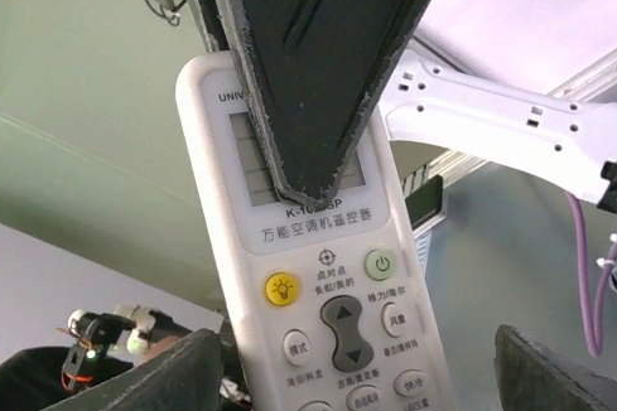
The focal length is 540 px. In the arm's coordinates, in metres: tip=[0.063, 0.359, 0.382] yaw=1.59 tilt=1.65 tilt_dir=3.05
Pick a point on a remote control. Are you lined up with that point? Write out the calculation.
Remote control: at (323, 286)
Going straight down, the gripper lands: right of the image
Error right in the image ~ 0.014 m (measured in the arm's xy plane; from this camera angle, the point appears left of the landing spot)
Error up in the image ~ -0.006 m
Image right, in the arm's axes = (cos(yaw), sin(yaw)) = (cos(1.59), sin(1.59)) = (-0.019, 1.000)
Image up, in the arm's axes = (-sin(yaw), cos(yaw)) = (-1.000, -0.019)
Move = error right * image right + error up * image up = 0.014 * (-0.019, 1.000) + (-0.006) * (-1.000, -0.019) = (0.006, 0.014) m
Goal = tip + move = (0.063, 0.359) + (0.006, 0.014) = (0.069, 0.373) m
Length of the move = sqrt(0.006**2 + 0.014**2) = 0.015 m
Lined up (within 0.02 m)? 0.015 < 0.02, so yes
